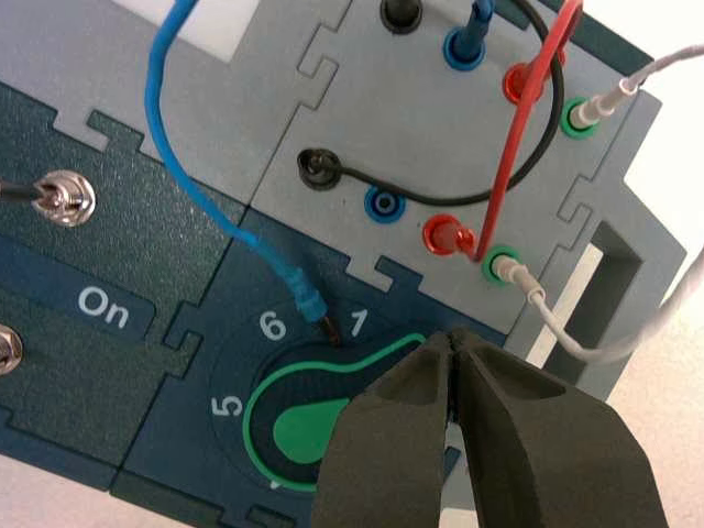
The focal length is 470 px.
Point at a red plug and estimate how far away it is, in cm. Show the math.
Position in the image: (443, 228)
Opposite edges: (448, 215), (448, 254)
Size in pixels = 254 - 215 = 39 px
True size ≈ 1.3 cm
Distance from the camera = focal length · true size / size in pixels = 470 · 1.3 / 39 = 15.7 cm
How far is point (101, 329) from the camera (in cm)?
14.9
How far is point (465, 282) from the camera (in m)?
0.161
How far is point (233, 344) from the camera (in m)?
0.154
